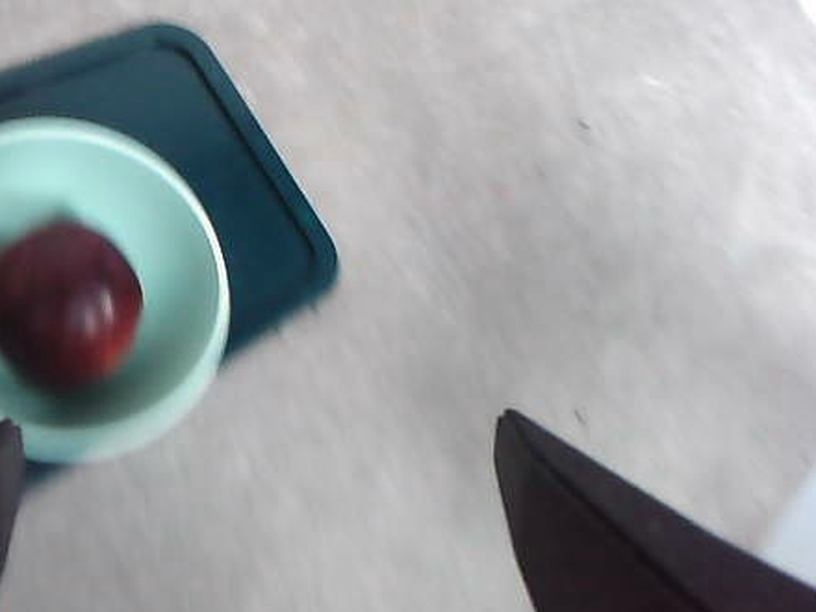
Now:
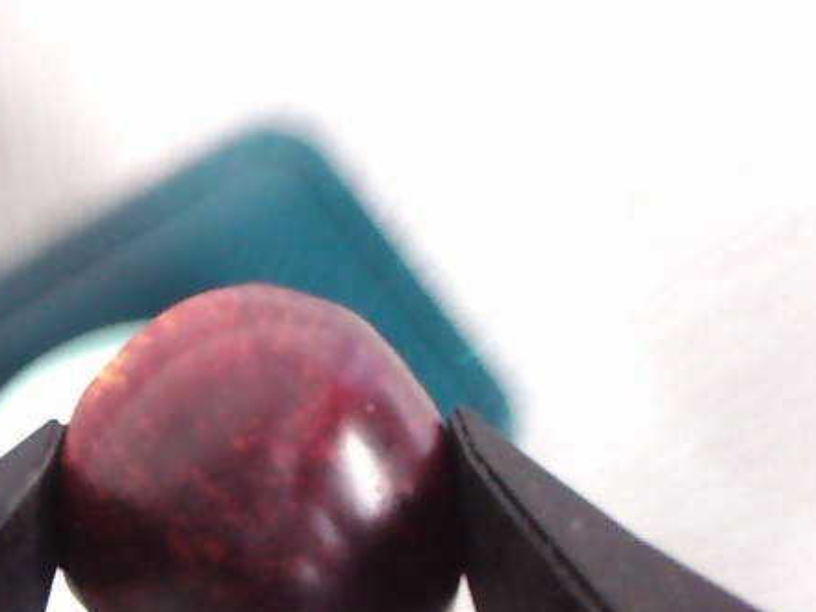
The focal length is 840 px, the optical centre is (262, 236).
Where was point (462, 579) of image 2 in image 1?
on the gripper
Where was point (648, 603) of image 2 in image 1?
on the gripper
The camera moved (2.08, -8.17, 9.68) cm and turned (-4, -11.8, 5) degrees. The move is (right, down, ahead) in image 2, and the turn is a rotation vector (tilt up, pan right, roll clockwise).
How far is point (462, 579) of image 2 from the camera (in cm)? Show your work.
Match in image 1: it moves with the camera, so can't triangulate
Depth by eye ≈ 11.0 cm
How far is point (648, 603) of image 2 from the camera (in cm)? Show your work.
Match in image 1: it moves with the camera, so can't triangulate
Depth by eye ≈ 7.4 cm
